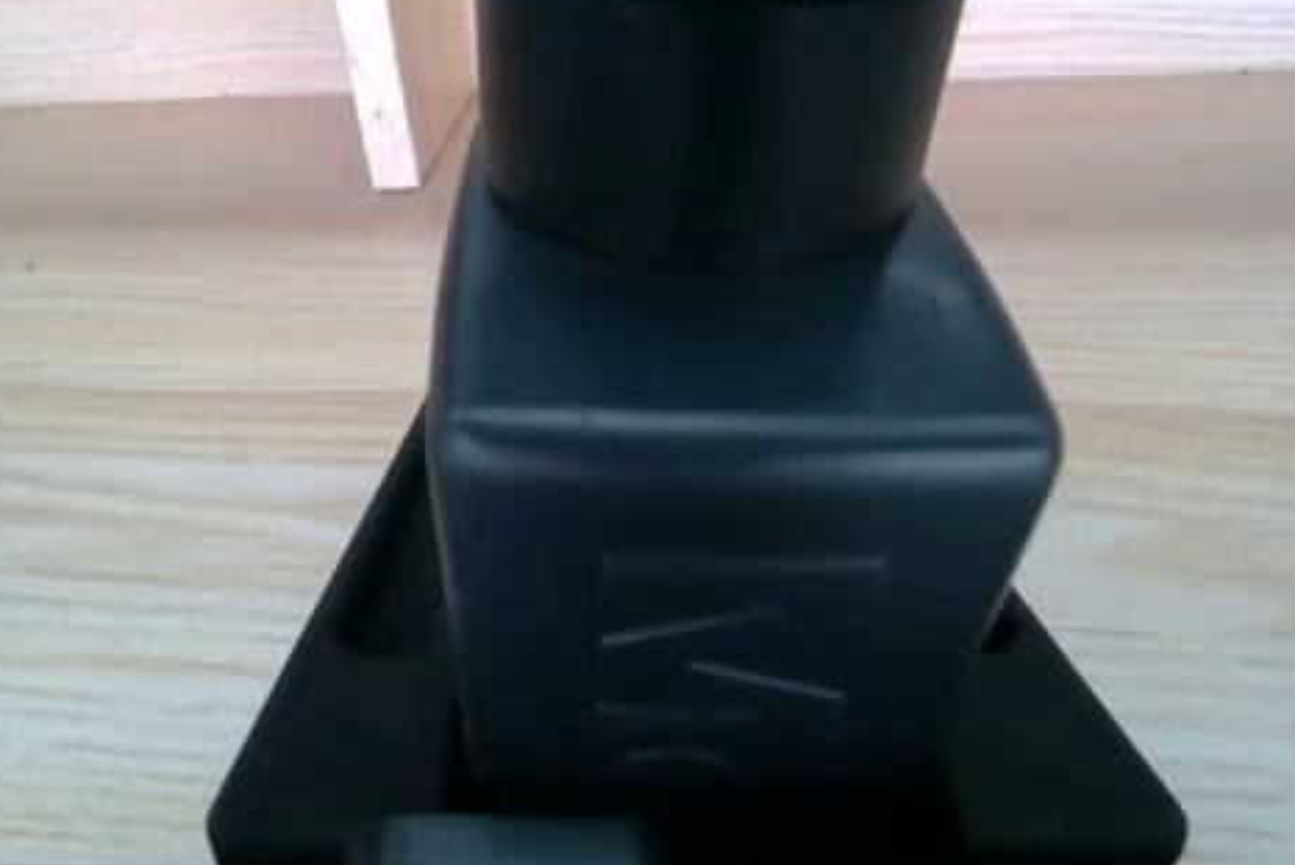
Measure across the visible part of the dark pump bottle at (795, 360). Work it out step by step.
Real span: about 3.9 cm
Edge pixels: (434, 360), (1029, 360)
Apparent span = 1029 - 434 = 595 px
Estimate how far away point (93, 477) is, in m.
0.219
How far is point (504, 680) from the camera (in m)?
0.064
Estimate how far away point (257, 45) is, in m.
0.392
